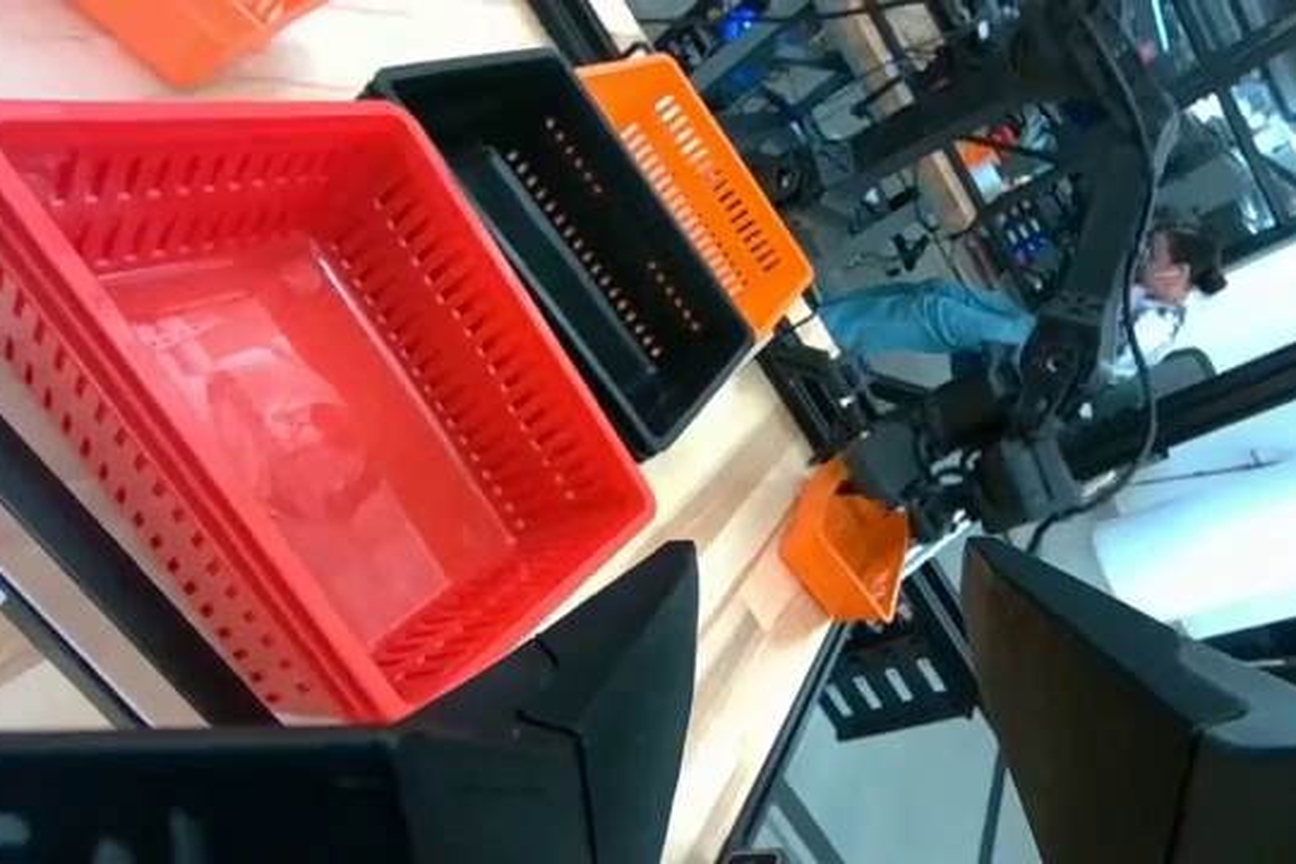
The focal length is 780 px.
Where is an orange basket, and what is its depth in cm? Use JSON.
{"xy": [680, 145], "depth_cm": 44.7}
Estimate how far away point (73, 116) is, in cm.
16.3
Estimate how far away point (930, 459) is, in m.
0.664
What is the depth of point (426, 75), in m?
0.267
